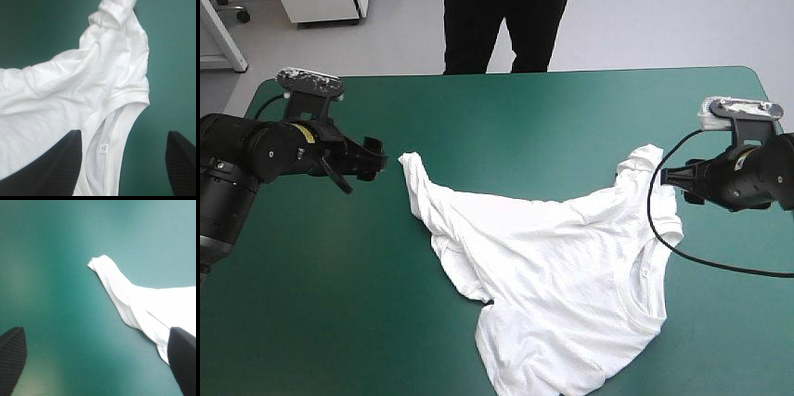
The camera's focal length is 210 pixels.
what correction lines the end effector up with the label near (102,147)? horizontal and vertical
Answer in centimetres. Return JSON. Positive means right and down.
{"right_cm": -3.3, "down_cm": 13.2}
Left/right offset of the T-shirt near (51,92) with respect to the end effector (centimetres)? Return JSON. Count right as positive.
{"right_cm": -12.1}
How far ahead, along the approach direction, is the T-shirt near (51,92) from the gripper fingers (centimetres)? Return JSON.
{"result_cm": 22.5}
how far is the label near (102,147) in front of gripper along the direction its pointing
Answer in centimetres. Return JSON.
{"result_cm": 17.9}
